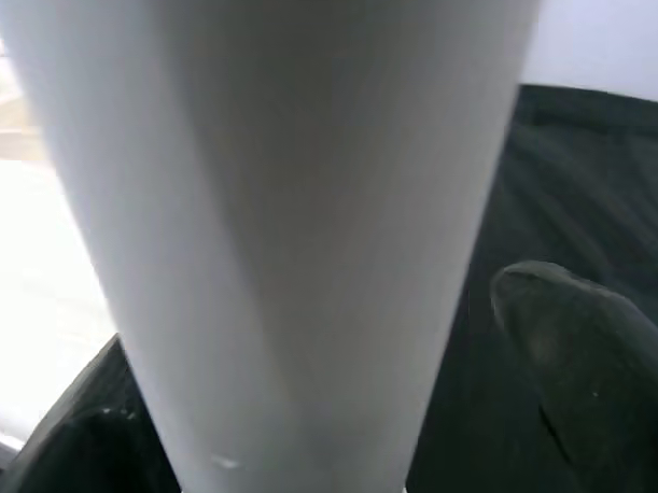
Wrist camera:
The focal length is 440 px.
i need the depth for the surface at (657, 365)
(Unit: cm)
6.1 cm or so.
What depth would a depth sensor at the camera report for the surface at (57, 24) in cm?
I'd say 7.8 cm.
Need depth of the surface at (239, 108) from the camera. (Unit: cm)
The surface at (239, 108) sits about 7.4 cm away.
